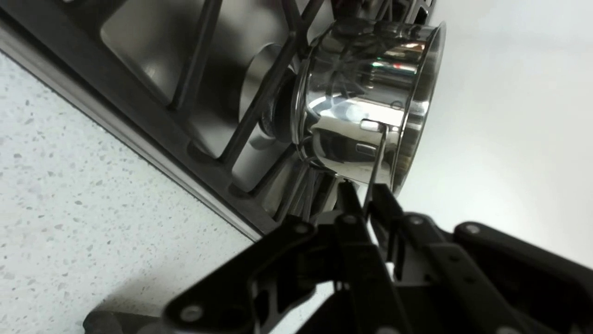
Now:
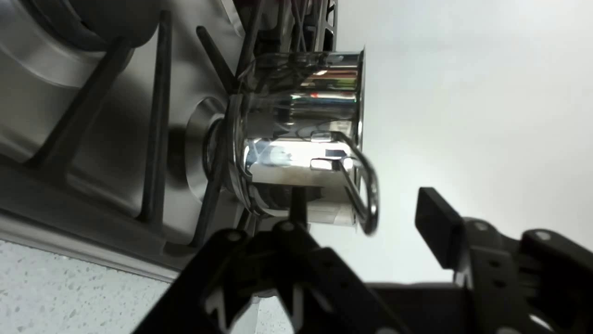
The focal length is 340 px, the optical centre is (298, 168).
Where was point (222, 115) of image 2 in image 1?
[287, 64]
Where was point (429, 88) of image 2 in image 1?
[524, 90]
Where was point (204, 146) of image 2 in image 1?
[261, 88]
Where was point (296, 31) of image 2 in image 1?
[385, 1]
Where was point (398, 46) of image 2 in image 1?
[499, 39]
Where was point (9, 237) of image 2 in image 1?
[53, 85]
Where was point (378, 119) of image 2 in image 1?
[455, 113]
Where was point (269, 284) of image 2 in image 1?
on the gripper
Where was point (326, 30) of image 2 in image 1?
[420, 8]
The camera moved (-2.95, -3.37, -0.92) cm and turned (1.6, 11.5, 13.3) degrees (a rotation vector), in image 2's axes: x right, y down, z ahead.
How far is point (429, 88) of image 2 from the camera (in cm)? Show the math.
Same point in image 1: (524, 90)
Lens distortion: small
Corrected for the turn = (524, 90) rotated by (-1.6, -11.5, -13.3) degrees = (416, 70)
Disparity in y = 70 - 88 = -18 px
Pixels from centre = 70 - 168 = -98 px
Depth = (focal length × move down - pixels from centre × move ahead) / disparity = (340 × (-3.37) - (-98) × (-0.92)) / (-18) = (-1145.8 - 90.16) / (-18) = -1235.96 / (-18) = 68.7 cm
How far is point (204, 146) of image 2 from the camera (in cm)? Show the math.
Same point in image 1: (261, 88)
Lens distortion: small
Corrected for the turn = (261, 88) rotated by (-1.6, -11.5, -13.3) degrees = (173, 113)
Disparity in y = 113 - 146 = -33 px
Pixels from centre = 113 - 168 = -55 px
Depth = (focal length × move down - pixels from centre × move ahead) / disparity = (340 × (-3.37) - (-55) × (-0.92)) / (-33) = (-1145.8 - 50.6) / (-33) = -1196.4 / (-33) = 36.3 cm
